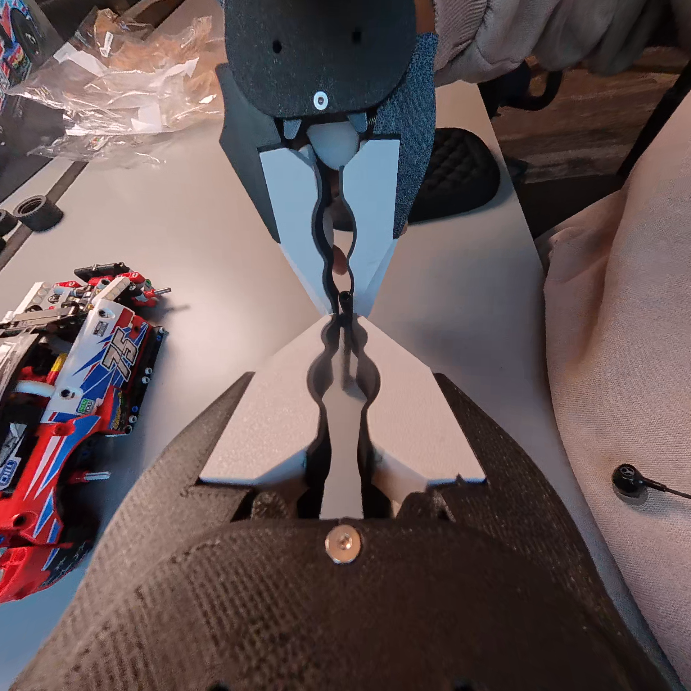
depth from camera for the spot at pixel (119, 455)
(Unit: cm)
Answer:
21.1 centimeters, roughly.
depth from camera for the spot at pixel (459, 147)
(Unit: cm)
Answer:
29.5 centimeters, roughly.
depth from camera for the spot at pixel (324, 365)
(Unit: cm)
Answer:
10.2 centimeters, roughly.
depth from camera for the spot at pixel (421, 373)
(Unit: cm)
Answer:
9.6 centimeters, roughly.
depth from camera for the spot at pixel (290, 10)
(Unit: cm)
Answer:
10.5 centimeters, roughly.
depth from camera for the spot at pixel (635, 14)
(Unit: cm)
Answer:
19.2 centimeters, roughly.
